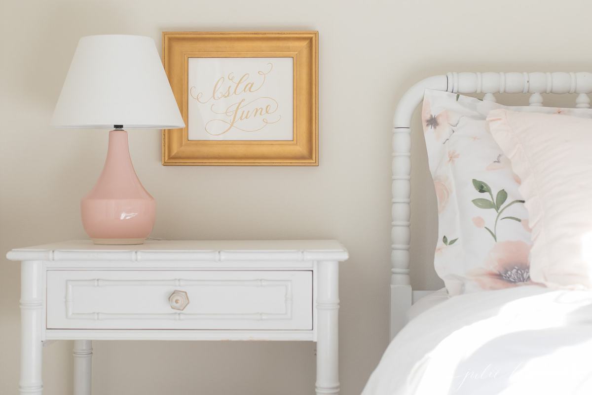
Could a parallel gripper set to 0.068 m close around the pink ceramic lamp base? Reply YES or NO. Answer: NO
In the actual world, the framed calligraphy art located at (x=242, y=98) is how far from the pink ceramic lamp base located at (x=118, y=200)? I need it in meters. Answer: The estimated distance from the pink ceramic lamp base located at (x=118, y=200) to the framed calligraphy art located at (x=242, y=98) is 0.43 m.
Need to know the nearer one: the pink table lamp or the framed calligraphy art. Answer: In this photo, of the pink table lamp and the framed calligraphy art, the one closer to the camera is the pink table lamp.
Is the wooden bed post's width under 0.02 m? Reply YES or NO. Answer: NO
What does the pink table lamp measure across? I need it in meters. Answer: The pink table lamp measures 0.27 m across.
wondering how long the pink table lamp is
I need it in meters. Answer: The actual length of the pink table lamp is close to 0.44 m.
